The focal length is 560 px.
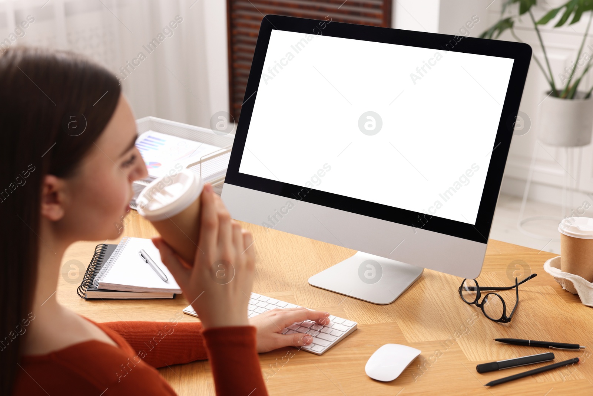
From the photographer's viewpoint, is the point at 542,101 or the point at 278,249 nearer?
the point at 278,249

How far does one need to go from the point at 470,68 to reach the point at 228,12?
2597 millimetres

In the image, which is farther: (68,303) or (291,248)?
(291,248)

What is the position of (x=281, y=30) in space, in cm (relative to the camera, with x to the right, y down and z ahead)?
(-3, -35, 118)

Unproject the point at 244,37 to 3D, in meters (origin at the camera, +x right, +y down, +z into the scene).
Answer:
(-0.31, -0.95, 3.35)

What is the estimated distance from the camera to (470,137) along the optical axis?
982mm

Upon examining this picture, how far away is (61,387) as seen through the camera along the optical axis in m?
0.59

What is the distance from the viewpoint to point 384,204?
105 cm

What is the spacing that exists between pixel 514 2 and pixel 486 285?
2.00 metres

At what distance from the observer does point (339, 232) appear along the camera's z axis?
43.3 inches

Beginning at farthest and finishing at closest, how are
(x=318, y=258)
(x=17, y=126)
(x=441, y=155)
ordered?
(x=318, y=258) > (x=441, y=155) > (x=17, y=126)

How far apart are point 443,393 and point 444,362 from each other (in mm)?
81

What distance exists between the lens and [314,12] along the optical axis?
3092mm

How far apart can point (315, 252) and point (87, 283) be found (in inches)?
19.1

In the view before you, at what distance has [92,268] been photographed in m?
1.16

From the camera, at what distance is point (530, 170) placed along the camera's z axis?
10.3ft

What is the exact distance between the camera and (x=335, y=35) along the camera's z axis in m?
1.12

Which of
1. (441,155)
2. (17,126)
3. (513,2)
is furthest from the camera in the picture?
(513,2)

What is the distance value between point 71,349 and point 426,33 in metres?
0.78

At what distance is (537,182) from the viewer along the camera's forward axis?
10.5ft

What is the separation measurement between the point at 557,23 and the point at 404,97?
1972 millimetres

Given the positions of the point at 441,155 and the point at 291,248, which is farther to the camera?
the point at 291,248

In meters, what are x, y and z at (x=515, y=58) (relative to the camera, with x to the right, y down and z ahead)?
(0.37, -0.23, 0.95)
